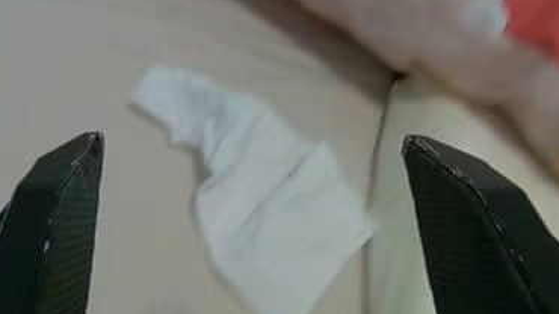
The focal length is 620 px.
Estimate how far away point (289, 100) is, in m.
0.424
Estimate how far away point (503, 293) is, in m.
0.076
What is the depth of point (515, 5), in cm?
34.0
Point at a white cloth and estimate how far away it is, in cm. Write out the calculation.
Pixel: (283, 219)
Endpoints: (193, 72), (322, 292)
Apparent size = sqrt((322 - 193)^2 + (292 - 72)^2) = 255 px
Physical size ≈ 15.2 cm
Depth = focal length * physical size / apparent size = 620 * 15.2 / 255 = 37.0 cm
